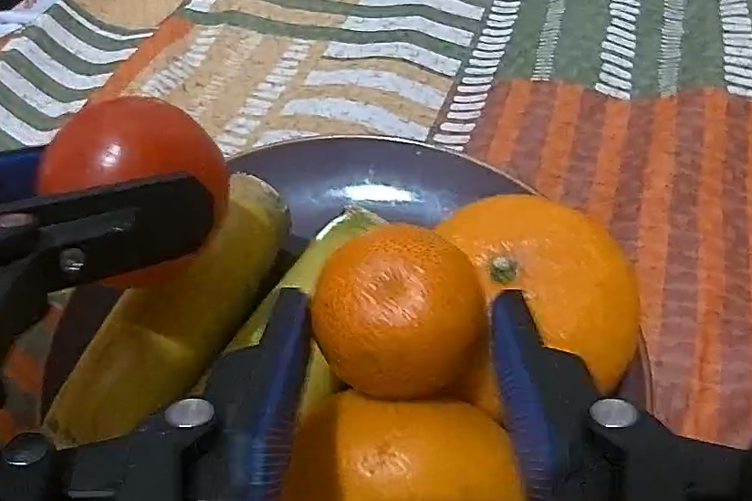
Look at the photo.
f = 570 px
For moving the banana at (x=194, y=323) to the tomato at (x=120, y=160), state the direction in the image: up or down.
Up
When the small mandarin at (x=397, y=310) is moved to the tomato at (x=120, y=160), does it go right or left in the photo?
Left
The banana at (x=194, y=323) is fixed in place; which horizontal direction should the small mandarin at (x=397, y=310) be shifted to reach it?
Left
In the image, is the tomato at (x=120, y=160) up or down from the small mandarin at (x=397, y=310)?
Up
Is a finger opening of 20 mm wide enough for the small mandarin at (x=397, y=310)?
No
